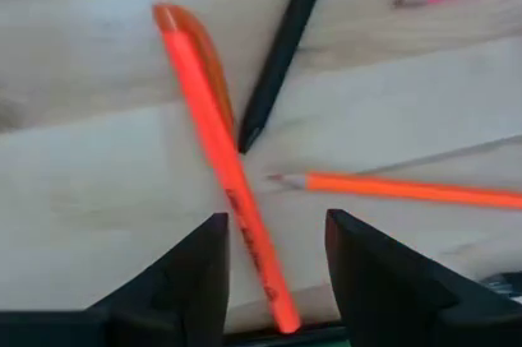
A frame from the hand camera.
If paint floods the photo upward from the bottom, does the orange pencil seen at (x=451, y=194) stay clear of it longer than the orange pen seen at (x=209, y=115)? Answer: No.
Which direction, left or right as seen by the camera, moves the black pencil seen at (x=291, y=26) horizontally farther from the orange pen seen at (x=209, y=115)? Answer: Right.
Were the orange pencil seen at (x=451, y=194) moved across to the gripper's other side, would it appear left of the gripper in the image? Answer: Yes.
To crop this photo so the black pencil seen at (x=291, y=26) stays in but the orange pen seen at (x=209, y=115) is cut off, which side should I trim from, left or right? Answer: Left.
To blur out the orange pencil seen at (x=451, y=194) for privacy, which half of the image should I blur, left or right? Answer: Right.
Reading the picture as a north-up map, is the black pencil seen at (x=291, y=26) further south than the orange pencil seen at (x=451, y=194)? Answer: No.
